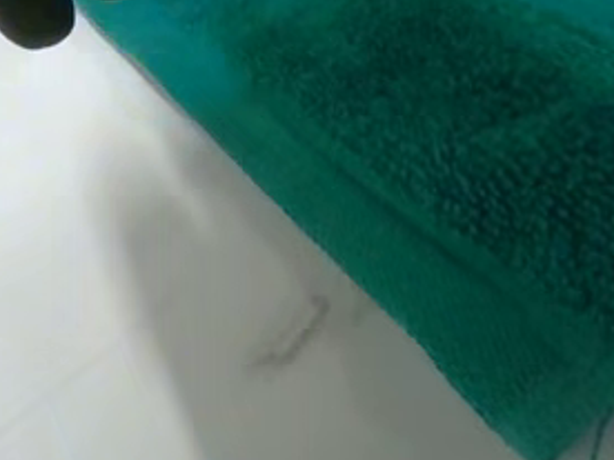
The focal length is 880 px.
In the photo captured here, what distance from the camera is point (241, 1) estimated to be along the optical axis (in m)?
0.228

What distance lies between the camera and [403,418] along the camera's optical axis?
5.19 inches

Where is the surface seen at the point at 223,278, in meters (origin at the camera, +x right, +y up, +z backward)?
(-0.016, -0.009, -0.172)

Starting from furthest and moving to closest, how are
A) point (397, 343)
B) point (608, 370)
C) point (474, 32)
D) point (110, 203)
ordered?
point (110, 203)
point (474, 32)
point (397, 343)
point (608, 370)

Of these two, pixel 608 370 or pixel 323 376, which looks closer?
pixel 608 370

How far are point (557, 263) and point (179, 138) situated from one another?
0.110 m

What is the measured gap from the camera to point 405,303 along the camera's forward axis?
142 millimetres

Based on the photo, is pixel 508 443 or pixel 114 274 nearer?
pixel 508 443

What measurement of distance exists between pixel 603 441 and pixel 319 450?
0.043 m

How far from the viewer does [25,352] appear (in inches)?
7.56

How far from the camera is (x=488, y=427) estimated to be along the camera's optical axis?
12.4cm

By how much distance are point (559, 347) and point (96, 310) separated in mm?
103

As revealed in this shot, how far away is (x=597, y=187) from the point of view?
5.30 inches

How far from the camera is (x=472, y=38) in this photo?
0.170 m

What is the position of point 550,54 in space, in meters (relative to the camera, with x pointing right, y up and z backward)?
(0.045, 0.032, -0.157)

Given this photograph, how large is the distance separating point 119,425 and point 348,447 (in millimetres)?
50

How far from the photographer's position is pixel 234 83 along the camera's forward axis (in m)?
0.206

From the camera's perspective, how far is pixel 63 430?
17.1cm

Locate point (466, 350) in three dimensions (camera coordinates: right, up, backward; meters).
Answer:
(0.024, -0.018, -0.131)

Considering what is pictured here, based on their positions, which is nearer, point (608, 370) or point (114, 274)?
point (608, 370)

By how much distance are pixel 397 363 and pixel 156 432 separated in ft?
0.154

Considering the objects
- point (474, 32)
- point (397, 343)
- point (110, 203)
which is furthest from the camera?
point (110, 203)

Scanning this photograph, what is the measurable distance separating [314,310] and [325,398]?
18 millimetres
